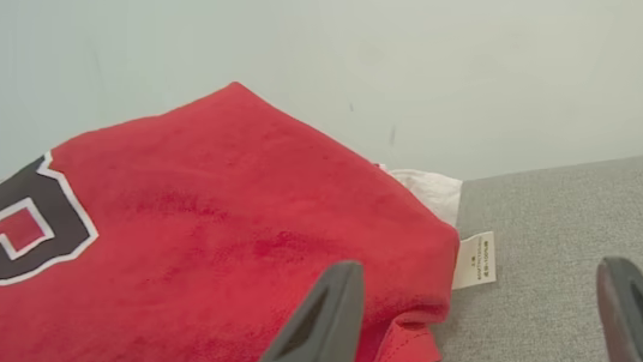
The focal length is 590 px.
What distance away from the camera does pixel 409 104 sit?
1.961 ft

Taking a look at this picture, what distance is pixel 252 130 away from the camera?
256 mm

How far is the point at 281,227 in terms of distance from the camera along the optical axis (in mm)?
241

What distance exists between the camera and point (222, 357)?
0.22 m

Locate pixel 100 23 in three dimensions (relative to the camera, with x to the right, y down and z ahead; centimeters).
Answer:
(-20.2, -14.7, 65.9)

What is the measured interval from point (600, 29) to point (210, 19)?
369 millimetres

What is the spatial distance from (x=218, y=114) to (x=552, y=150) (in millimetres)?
411

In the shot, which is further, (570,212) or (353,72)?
(353,72)

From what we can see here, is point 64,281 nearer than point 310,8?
Yes

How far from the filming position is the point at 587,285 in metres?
0.26

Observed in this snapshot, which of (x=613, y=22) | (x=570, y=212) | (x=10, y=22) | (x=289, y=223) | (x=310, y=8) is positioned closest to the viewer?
(x=289, y=223)

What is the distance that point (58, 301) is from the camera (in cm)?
22.5

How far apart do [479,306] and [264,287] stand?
107 millimetres

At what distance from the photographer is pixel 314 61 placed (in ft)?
2.01

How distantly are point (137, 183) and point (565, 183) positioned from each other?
0.27 m

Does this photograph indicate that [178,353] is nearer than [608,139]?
Yes

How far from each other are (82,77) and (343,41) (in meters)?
0.27

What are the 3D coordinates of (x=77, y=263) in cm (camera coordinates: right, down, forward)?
(-8.4, 3.0, 23.7)

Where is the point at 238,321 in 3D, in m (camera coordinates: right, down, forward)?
(-0.029, 0.051, 0.223)

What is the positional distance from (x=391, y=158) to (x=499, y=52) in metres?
0.15

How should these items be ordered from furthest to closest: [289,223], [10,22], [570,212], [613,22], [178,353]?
[10,22]
[613,22]
[570,212]
[289,223]
[178,353]

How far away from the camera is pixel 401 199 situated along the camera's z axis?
0.839 feet

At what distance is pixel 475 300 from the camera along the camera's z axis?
0.919ft
